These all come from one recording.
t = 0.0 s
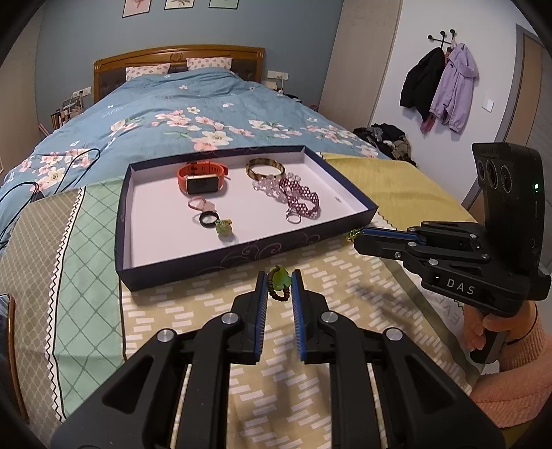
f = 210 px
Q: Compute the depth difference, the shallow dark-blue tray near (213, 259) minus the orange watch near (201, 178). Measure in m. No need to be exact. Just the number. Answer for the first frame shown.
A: -0.07
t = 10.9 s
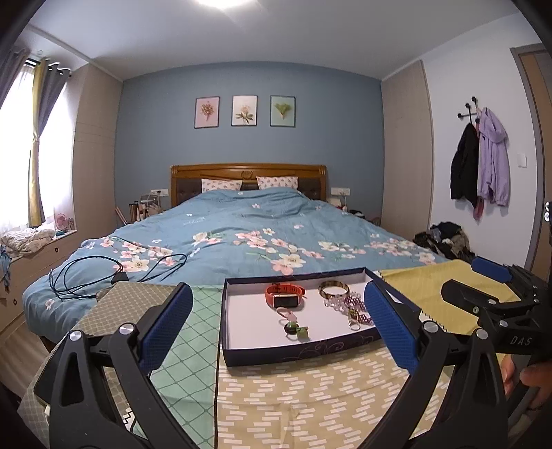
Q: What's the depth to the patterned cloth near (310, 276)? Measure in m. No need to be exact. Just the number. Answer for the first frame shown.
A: 0.20
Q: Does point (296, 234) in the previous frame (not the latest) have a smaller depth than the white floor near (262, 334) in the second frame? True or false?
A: True.
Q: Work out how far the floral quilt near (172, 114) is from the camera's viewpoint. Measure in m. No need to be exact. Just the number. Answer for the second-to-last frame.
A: 0.64
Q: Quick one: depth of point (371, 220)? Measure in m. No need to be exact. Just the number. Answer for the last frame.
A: 2.65
